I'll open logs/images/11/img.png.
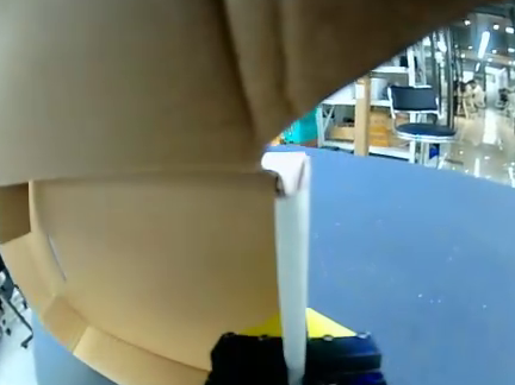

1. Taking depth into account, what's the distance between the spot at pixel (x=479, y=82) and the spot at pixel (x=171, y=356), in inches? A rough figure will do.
191 inches.
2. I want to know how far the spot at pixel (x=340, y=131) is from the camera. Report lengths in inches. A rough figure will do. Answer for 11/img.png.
111 inches.
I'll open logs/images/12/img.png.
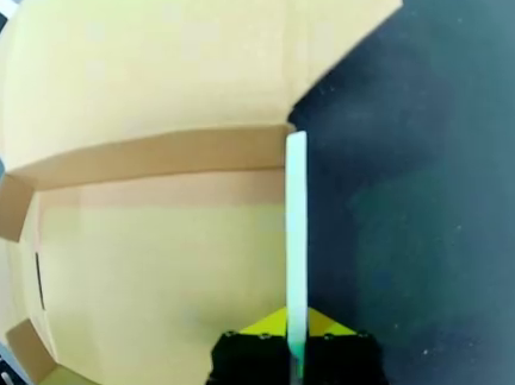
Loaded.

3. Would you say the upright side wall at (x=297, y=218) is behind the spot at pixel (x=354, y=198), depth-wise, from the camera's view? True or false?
False.
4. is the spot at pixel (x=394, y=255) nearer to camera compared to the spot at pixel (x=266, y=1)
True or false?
True.
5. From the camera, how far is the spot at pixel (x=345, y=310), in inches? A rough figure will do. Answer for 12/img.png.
4 inches.
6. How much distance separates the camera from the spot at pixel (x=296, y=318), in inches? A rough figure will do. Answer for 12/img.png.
3 inches.
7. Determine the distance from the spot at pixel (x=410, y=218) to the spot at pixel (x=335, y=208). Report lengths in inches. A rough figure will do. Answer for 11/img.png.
4 inches.
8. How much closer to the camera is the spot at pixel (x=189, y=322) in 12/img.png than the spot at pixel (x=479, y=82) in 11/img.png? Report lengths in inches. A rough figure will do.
98 inches.
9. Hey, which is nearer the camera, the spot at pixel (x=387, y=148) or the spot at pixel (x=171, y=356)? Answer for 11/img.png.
The spot at pixel (x=171, y=356).
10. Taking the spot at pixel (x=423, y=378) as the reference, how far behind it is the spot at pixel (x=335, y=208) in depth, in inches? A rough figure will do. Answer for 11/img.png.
9 inches.
